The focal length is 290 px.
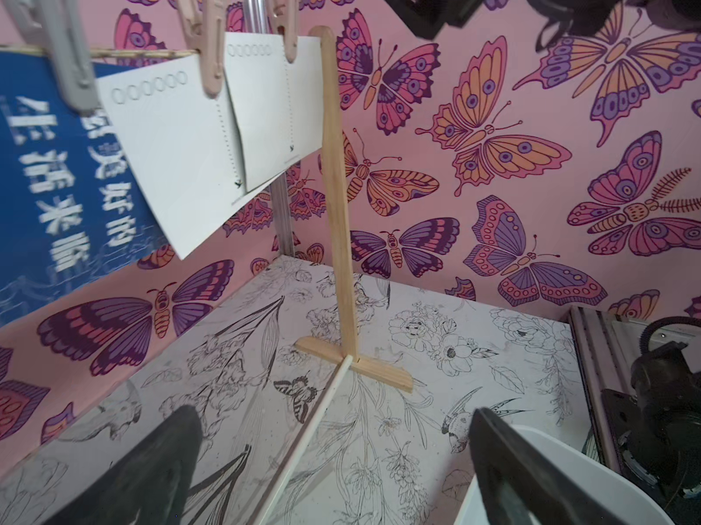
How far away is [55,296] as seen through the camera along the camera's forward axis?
5.06 inches

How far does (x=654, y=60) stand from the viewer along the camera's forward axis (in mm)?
442

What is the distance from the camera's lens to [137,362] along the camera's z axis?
1.789ft

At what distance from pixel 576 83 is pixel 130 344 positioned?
875 mm

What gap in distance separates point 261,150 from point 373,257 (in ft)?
1.95

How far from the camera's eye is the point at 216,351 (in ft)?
1.85

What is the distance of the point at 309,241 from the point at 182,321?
385mm

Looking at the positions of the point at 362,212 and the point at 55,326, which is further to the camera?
the point at 362,212

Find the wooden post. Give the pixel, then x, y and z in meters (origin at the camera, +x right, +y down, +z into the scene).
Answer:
[337,182], at (-0.017, -0.092, 0.360)

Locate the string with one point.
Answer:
(142, 53)

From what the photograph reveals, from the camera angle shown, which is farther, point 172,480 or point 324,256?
point 324,256

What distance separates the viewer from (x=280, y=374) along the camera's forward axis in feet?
1.71

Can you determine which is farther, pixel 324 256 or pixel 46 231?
pixel 324 256

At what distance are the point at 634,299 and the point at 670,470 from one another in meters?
0.32

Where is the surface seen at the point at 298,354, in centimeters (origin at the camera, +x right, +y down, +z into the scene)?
(-10.1, 16.2, 55.8)

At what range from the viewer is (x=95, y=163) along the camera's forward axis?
130 millimetres

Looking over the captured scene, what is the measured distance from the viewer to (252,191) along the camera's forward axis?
0.784 ft

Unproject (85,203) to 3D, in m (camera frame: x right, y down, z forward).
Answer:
(-0.123, -0.026, 0.130)

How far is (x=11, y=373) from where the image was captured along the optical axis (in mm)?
384
